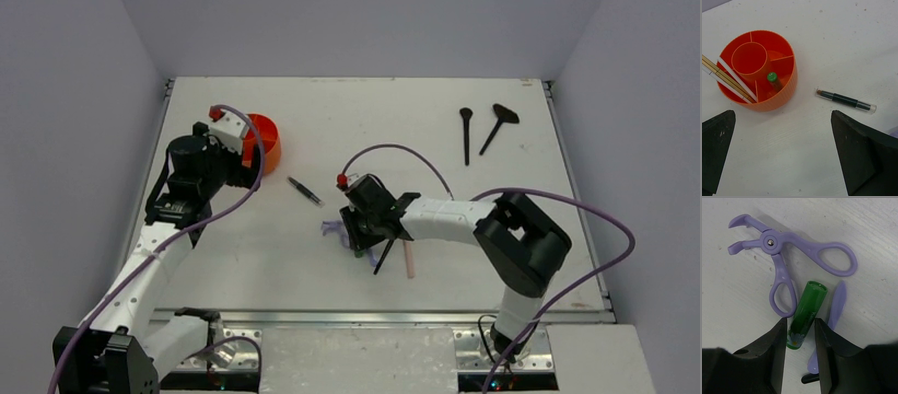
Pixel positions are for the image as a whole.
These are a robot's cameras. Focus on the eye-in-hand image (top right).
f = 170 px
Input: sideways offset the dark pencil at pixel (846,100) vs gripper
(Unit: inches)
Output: right by 4.8 inches
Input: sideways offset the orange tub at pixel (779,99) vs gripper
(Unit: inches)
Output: left by 0.4 inches
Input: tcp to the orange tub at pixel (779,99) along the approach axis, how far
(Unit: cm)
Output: about 9.6 centimeters
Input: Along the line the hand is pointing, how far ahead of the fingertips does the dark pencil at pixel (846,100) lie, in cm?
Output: about 12.3 centimeters
